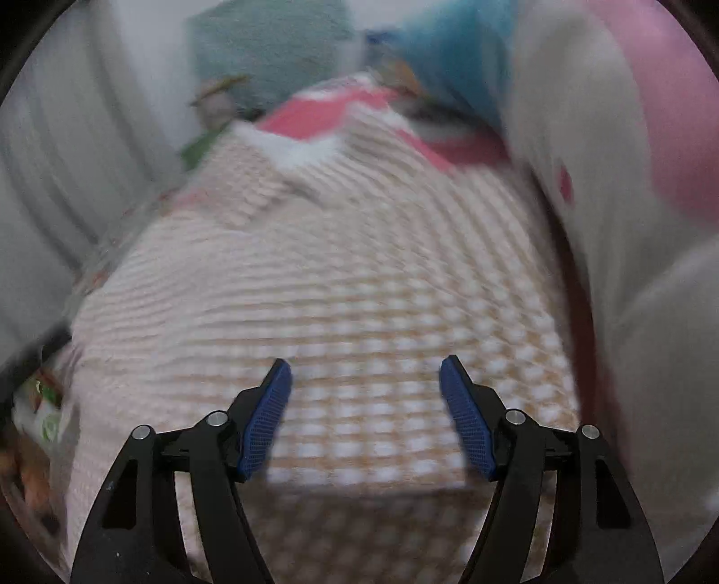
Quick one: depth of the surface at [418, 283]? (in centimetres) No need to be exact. 16
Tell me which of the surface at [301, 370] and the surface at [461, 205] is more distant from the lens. surface at [461, 205]
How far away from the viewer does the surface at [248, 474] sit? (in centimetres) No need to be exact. 6
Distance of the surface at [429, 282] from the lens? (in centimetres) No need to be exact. 16
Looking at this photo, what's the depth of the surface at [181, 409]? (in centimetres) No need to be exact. 12
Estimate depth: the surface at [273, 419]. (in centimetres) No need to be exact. 9
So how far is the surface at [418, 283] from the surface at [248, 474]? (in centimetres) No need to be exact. 13
